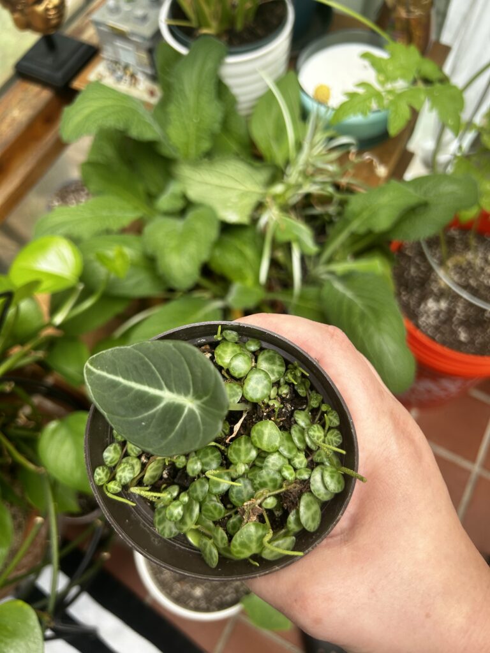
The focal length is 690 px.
The depth of the black plastic pot at pixel 179,545 is twenty-four centimetres.
The scene depth at the green leaf at pixel 159,395 is twenty-one centimetres.
The estimated depth of the spot at pixel 404,558 from the camera is twenty-five centimetres.
The actual distance between the spot at pixel 185,267 and the black plastic pot at pixel 179,545 is close to fourteen centimetres.
